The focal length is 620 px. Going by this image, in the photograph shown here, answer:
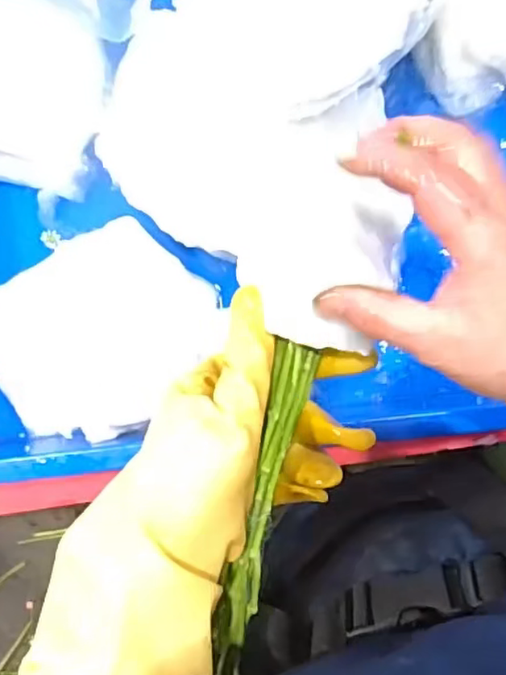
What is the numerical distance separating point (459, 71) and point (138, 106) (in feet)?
0.777

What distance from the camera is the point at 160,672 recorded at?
0.878 feet

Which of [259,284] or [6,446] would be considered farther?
[6,446]

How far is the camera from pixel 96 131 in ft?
1.699

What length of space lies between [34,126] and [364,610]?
428 mm

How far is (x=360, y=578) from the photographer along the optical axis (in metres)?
0.301

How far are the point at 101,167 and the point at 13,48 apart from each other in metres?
0.094

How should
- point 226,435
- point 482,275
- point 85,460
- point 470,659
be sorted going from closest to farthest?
point 470,659
point 482,275
point 226,435
point 85,460

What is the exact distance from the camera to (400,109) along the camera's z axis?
49.0cm

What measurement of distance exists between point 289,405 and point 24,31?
358 millimetres

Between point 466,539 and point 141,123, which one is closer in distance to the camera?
point 466,539

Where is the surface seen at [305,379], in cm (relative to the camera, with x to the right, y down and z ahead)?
(2.9, 2.4, 32.8)

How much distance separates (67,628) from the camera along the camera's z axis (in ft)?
0.920

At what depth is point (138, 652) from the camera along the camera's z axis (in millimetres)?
263

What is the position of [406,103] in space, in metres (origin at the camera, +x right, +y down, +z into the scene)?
(0.116, -0.170, 0.487)

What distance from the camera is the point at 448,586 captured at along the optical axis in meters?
0.270

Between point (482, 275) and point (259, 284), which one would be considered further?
point (259, 284)

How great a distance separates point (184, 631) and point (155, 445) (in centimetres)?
9.0

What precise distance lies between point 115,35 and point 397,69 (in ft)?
0.661

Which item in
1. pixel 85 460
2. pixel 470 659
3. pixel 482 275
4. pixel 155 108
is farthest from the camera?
pixel 155 108

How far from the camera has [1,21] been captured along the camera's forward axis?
50.6 cm

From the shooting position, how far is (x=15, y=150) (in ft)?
1.701

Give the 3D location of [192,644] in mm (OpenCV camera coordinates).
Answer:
(-29, 145, 275)
